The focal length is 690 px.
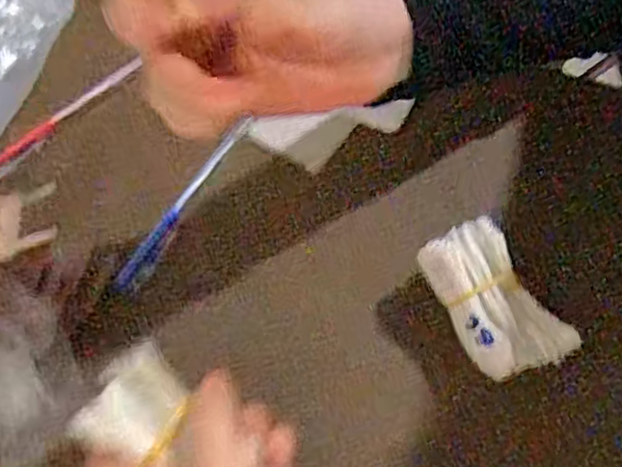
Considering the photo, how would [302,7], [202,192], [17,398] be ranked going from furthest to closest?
1. [202,192]
2. [17,398]
3. [302,7]

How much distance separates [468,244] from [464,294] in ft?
0.09

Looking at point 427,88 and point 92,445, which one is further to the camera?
point 427,88

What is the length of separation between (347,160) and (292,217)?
48 mm

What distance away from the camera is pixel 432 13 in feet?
1.22

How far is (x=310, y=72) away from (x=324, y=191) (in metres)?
0.12

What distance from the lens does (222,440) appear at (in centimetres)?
29.6

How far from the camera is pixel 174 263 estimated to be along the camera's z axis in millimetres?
382

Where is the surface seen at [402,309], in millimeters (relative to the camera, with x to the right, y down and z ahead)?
(50, 41, 372)

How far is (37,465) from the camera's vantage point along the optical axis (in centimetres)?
32.8

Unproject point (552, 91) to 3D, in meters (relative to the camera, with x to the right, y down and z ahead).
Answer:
(0.147, -0.087, 0.409)

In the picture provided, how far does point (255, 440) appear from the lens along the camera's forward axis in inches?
11.73

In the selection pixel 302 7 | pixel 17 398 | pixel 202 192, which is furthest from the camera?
pixel 202 192

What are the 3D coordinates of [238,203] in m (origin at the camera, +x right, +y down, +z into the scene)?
(-0.040, -0.017, 0.395)

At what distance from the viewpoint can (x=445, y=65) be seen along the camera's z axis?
39.1 centimetres

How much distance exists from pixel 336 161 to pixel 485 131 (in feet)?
0.31

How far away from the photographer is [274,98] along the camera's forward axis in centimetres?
29.1

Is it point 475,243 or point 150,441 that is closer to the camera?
point 150,441

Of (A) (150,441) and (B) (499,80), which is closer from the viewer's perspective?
(A) (150,441)

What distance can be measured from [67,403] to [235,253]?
0.11 meters

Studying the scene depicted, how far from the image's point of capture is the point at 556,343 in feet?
1.05

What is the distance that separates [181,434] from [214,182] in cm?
15.1

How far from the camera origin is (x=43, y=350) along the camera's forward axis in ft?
1.09
